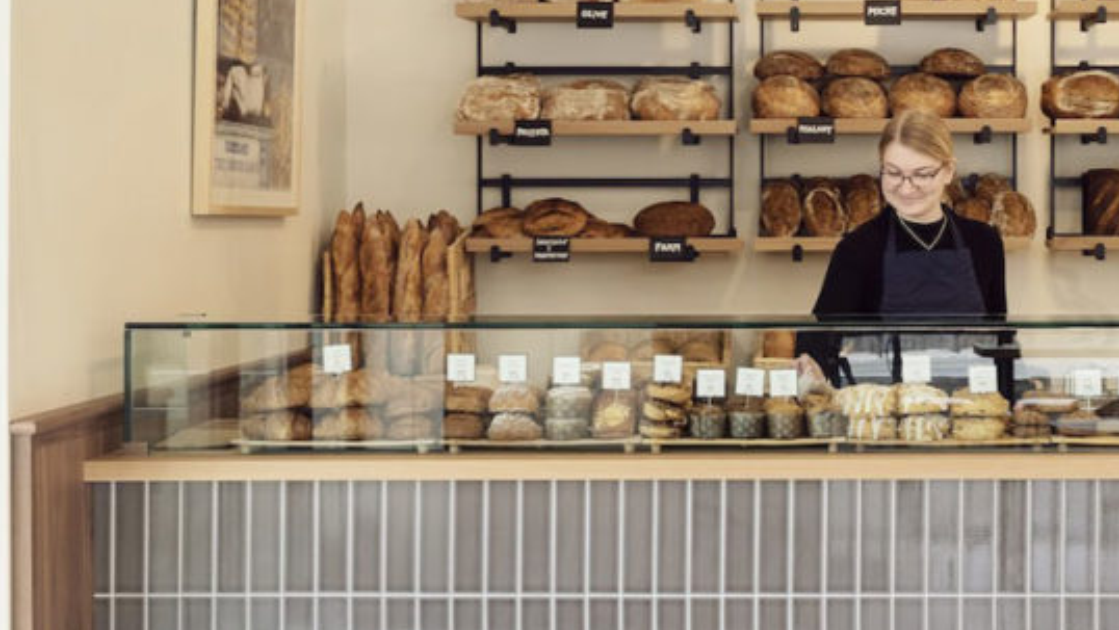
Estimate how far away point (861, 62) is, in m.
4.848
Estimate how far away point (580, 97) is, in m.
4.801
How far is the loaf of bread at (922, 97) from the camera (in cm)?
480.1
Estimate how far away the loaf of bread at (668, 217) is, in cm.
479.3
